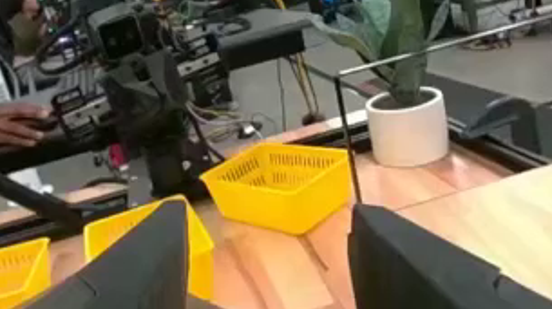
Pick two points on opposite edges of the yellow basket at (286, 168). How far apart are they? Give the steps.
True size ≈ 17.2 cm
Edge pixels: (204, 181), (350, 194)
Size in the image = √((350 − 204)² + (194 − 181)²) = 147 px
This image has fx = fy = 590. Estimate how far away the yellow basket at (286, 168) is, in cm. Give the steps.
Distance from the camera = focal length × true size ÷ size in the image = 590 × 17.2 ÷ 147 = 69.0 cm
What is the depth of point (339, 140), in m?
0.838
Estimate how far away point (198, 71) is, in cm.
64.3
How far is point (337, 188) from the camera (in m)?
0.644
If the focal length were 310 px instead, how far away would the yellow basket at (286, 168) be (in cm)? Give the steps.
Distance from the camera = focal length × true size ÷ size in the image = 310 × 17.2 ÷ 147 = 36.3 cm
